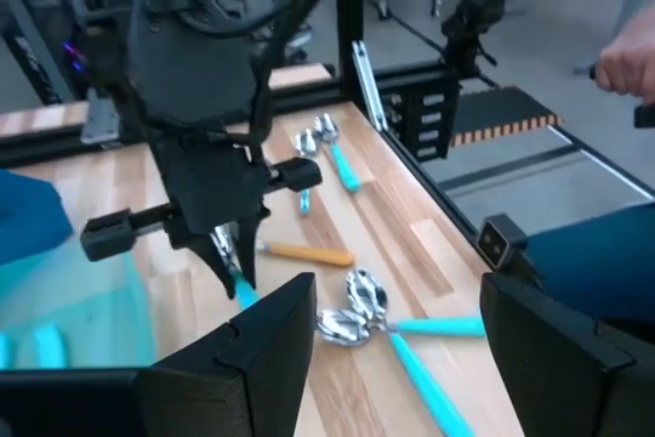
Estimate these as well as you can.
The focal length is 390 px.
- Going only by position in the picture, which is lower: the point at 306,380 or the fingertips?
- The point at 306,380
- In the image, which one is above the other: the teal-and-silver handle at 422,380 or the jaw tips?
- The jaw tips
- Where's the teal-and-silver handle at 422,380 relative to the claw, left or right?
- Right
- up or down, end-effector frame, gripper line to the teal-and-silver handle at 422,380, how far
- Down: 0.194 metres
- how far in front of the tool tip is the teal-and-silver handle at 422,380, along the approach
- About 0.181 metres
